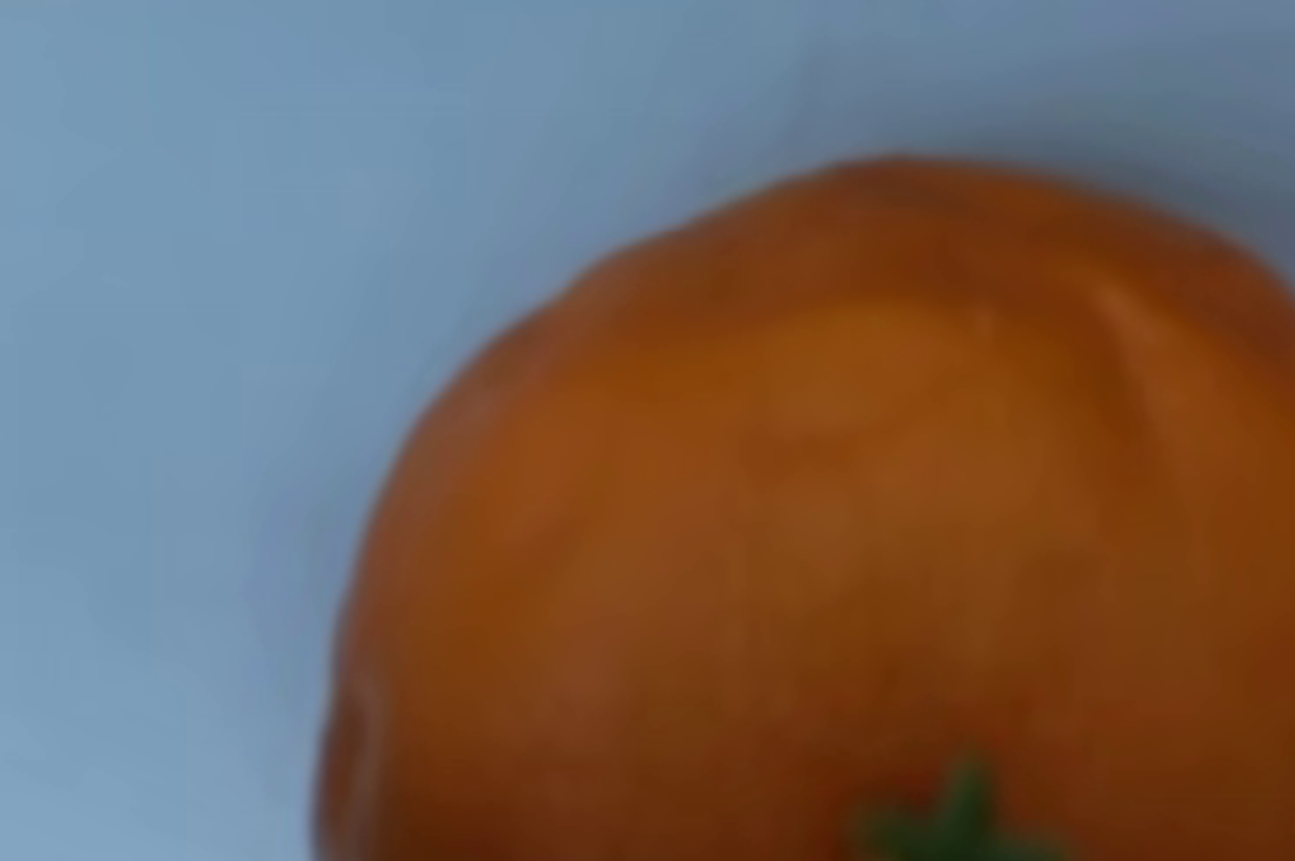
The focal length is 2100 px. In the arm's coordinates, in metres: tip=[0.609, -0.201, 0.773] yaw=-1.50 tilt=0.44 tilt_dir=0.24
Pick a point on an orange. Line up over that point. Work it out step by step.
Orange: pixel (939, 561)
Where the gripper would land: (766, 729)
Offset right in the image ≈ 0.010 m
Offset up in the image ≈ 0.010 m
Image right, in the arm's axes = (cos(yaw), sin(yaw)) = (cos(-1.50), sin(-1.50)) = (0.071, -0.997)
Image up, in the arm's axes = (-sin(yaw), cos(yaw)) = (0.997, 0.071)
Move = offset right × image right + offset up × image up = 0.010 × (0.071, -0.997) + 0.010 × (0.997, 0.071) = (0.011, -0.009) m
Target = tip + move = (0.609, -0.201) + (0.011, -0.009) = (0.620, -0.210) m
Length of the move = √(0.011² + (-0.009)²) = 0.014 m
Lined up to begin with (within 0.02 m)? 0.014 < 0.02, so yes
